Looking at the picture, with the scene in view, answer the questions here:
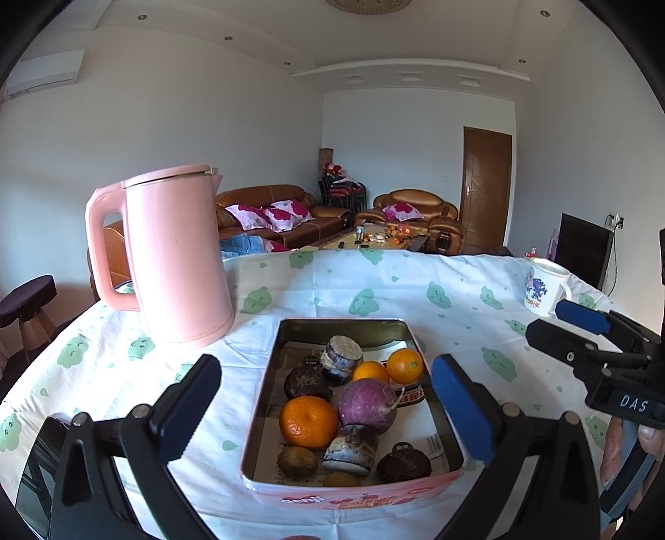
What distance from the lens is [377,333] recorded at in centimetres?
29.8

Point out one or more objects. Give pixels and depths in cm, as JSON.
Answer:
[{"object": "white mug", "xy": [543, 287], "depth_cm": 34.9}, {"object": "tall pink kettle", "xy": [175, 258], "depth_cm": 25.7}, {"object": "purple round fruit", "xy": [367, 407], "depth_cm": 17.4}, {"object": "pink metal tin", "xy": [266, 376], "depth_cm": 20.4}]

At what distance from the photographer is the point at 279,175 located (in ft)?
11.496

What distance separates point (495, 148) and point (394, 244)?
10.387ft

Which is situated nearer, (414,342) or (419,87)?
(414,342)

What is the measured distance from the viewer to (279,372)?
0.265 meters

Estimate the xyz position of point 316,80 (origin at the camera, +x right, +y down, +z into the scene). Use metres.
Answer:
(-0.144, -3.461, 3.286)

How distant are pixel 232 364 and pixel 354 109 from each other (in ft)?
15.834

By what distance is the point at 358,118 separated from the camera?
12.562 ft

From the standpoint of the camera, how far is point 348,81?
329.0 centimetres

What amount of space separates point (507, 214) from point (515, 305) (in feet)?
13.638

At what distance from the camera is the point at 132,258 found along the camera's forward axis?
24.5cm

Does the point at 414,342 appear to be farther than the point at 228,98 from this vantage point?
No

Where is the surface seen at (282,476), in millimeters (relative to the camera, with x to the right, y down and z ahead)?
(-33, 148, 153)

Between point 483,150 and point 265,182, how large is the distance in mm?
3526

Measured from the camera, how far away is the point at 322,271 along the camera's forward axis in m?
0.445

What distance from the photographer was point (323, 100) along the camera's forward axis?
393.2cm

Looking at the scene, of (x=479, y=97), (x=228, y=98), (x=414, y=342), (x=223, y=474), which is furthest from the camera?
(x=479, y=97)
